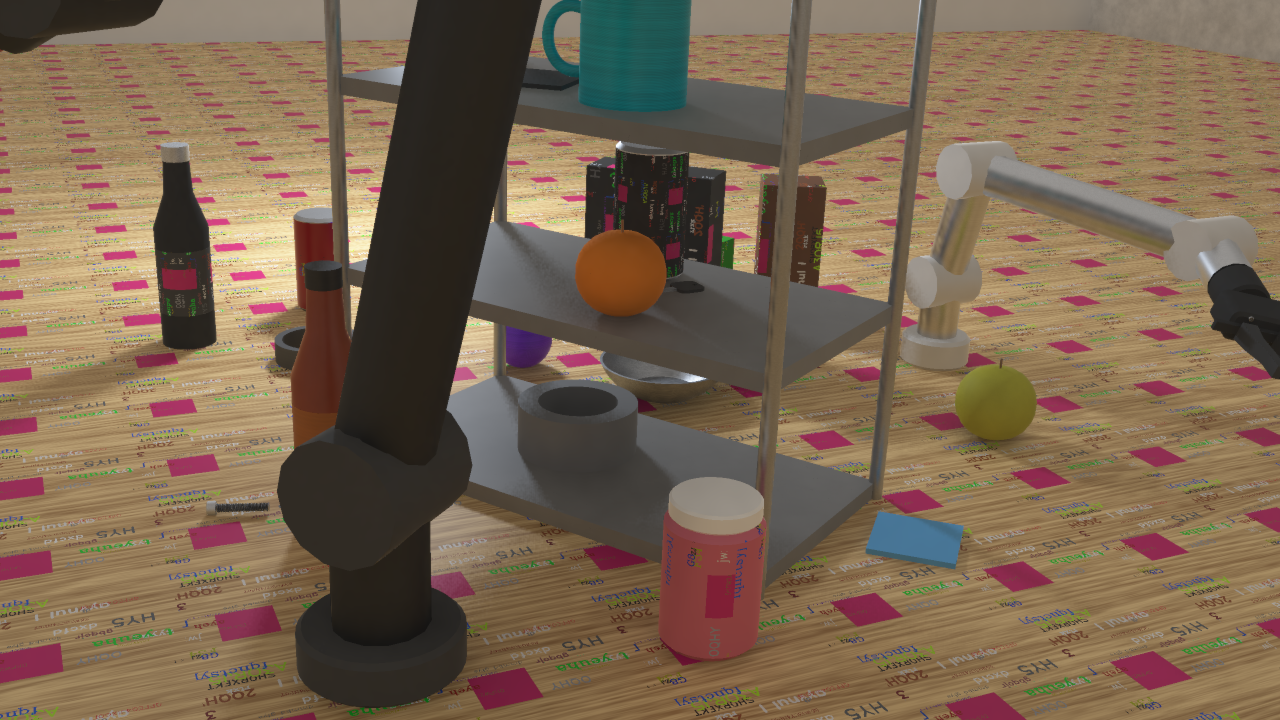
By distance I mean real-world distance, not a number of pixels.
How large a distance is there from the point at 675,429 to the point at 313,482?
1.753ft

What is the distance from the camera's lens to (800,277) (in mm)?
1681

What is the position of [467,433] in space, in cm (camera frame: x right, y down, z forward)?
(-16.8, 7.2, 132.3)

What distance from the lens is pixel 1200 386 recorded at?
157.6 cm

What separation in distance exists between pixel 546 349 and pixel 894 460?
1.368ft

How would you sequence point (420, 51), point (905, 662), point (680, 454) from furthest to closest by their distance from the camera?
point (680, 454)
point (905, 662)
point (420, 51)

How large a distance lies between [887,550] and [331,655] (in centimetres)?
48.2

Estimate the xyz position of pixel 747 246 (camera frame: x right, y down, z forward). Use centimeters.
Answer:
(16.5, -17.4, 208.2)

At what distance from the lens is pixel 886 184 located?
2.538 metres

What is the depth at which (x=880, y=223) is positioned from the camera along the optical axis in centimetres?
225.2

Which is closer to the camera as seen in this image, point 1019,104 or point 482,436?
point 482,436

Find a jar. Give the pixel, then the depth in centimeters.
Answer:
(712, 568), 95.6 centimeters

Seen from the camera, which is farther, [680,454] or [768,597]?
[680,454]

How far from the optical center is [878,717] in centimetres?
93.1

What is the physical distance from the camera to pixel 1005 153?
149.7cm

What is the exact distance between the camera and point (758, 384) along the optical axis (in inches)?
40.32

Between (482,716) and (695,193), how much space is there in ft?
2.657

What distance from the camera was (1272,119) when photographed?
344.0cm
